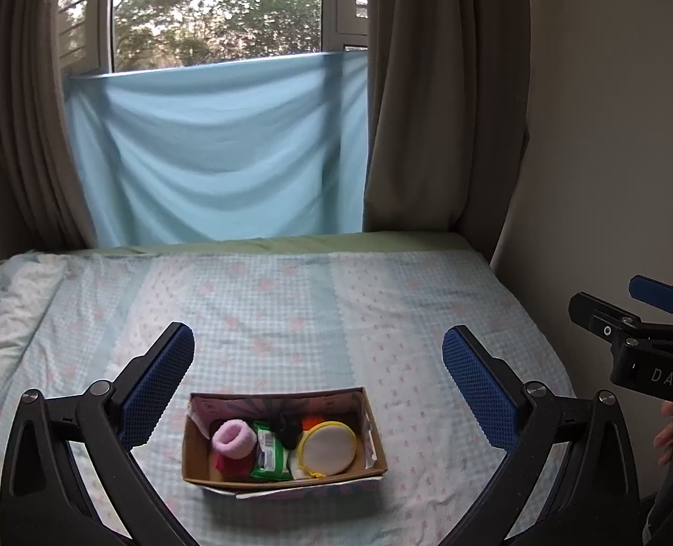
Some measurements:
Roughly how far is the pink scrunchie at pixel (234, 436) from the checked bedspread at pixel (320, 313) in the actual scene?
About 0.402m.

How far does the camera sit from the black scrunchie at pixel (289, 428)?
About 0.454m.

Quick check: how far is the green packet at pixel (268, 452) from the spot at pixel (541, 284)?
About 0.966m.

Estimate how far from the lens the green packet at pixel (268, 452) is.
About 0.435m.

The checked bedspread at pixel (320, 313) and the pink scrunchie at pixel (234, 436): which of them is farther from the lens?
The checked bedspread.

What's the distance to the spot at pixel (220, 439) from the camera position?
About 0.411m.

